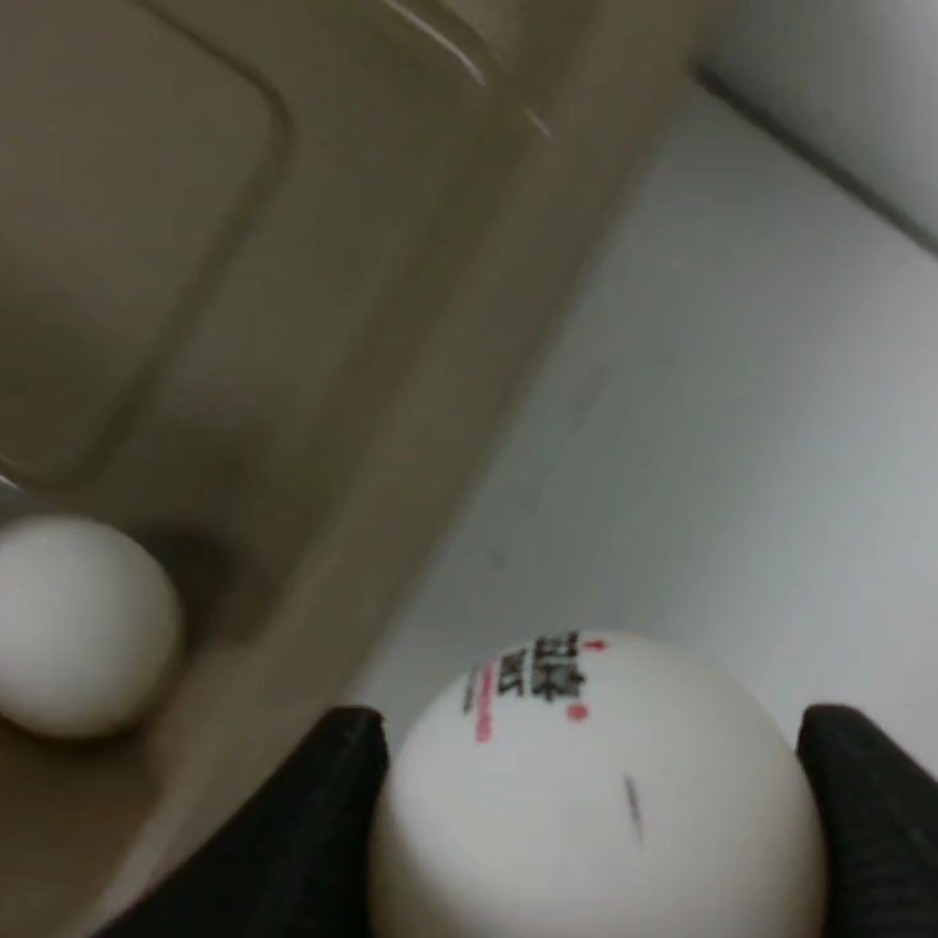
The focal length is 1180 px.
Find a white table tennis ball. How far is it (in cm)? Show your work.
Location: (598, 805)
Edge pixels: (384, 785), (807, 785)
Size in pixels = 807 - 384 = 423 px
True size ≈ 3.6 cm
Distance = focal length * true size / size in pixels = 1180 * 3.6 / 423 = 10.0 cm
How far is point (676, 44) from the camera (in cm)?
17.2
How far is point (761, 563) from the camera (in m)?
0.269
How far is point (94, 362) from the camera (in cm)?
24.4
